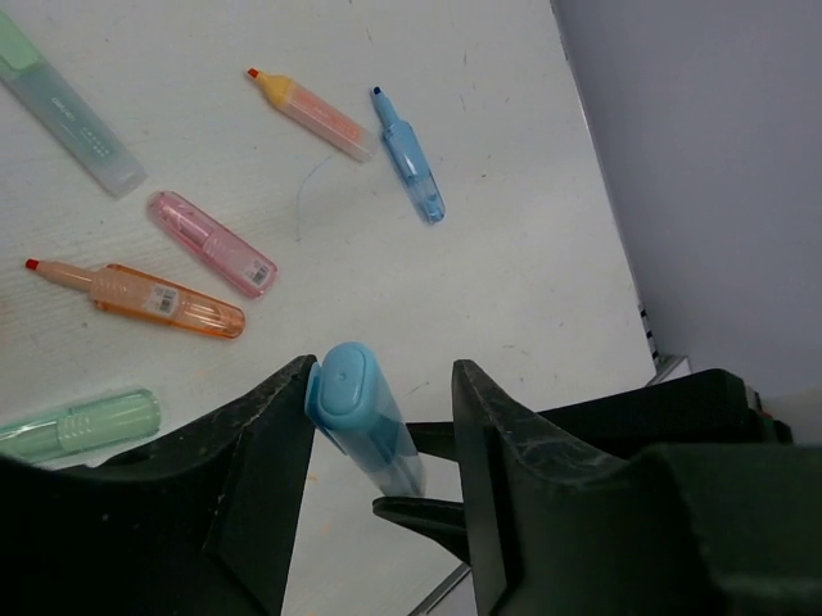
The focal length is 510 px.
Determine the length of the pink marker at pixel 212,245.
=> 87 mm
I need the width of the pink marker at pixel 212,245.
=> 24 mm
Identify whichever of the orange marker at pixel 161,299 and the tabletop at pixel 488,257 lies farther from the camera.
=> the tabletop
